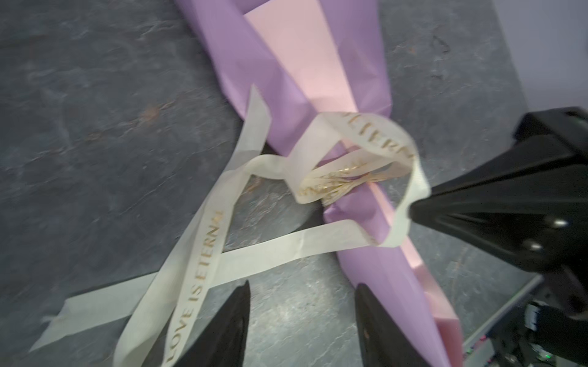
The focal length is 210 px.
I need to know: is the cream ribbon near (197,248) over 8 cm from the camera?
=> yes
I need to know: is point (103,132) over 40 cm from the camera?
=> no
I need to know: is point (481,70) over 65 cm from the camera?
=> no
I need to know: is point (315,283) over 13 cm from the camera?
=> yes
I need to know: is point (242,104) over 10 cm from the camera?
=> yes
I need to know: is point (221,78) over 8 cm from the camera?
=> yes
